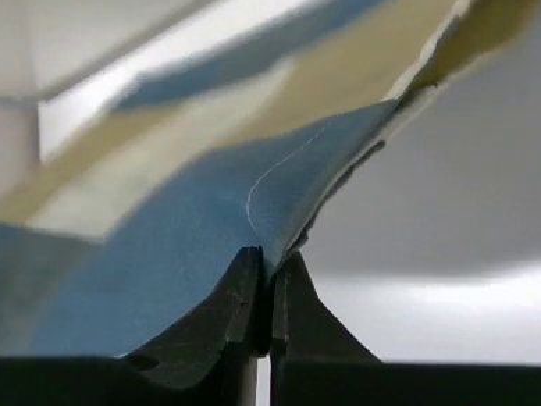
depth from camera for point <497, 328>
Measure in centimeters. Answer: ~34.9 centimeters
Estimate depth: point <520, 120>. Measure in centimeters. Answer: ~33.6 centimeters
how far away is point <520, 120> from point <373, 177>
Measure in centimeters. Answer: ~11.7 centimeters
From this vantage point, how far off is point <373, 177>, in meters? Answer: ~0.417 meters
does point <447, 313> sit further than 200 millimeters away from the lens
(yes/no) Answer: yes
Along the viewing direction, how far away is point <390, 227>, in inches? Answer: ~16.0 inches
